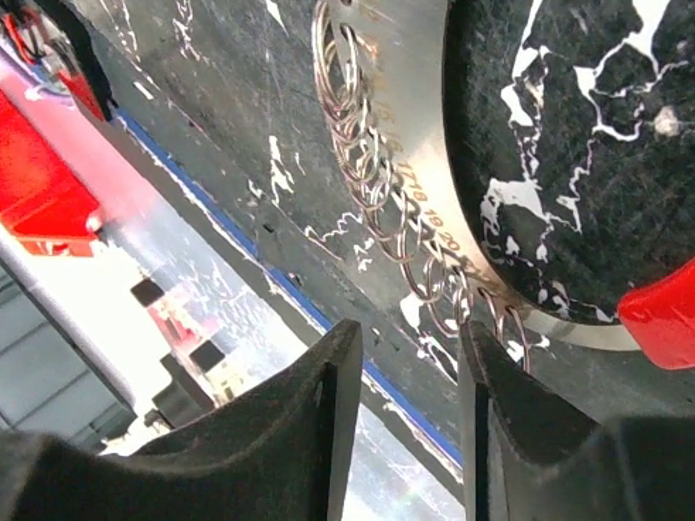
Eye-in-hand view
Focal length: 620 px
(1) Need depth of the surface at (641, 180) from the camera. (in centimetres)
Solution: Somewhere near 9.2 centimetres.
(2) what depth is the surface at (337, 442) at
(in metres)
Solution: Looks like 0.123 metres.
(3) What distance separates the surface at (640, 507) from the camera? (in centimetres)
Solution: Around 3.4 centimetres.
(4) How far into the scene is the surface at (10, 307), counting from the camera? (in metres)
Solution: 2.267 metres from the camera.
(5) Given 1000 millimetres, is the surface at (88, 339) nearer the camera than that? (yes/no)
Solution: no
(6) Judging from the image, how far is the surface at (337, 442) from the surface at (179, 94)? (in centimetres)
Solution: They're about 16.7 centimetres apart.
